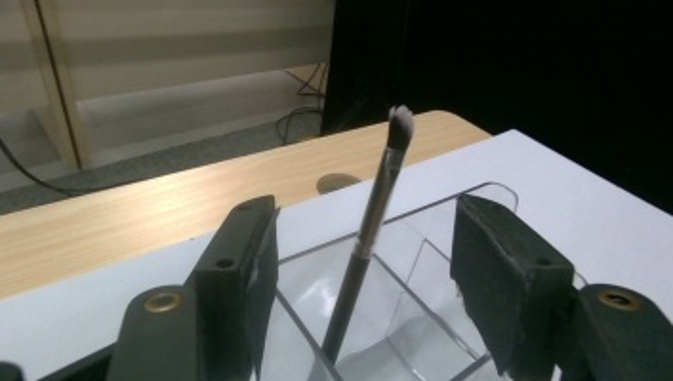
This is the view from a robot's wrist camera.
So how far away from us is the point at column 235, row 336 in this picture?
approximately 73 mm
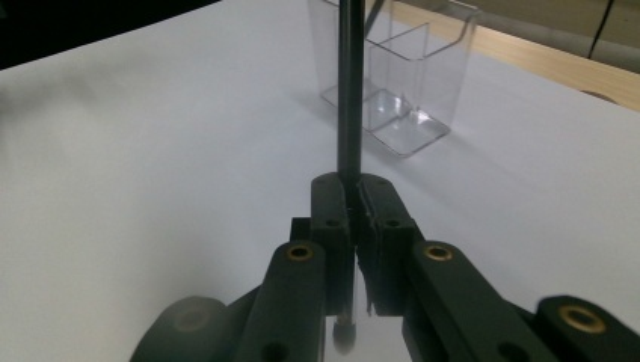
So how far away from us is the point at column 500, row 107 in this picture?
approximately 297 mm
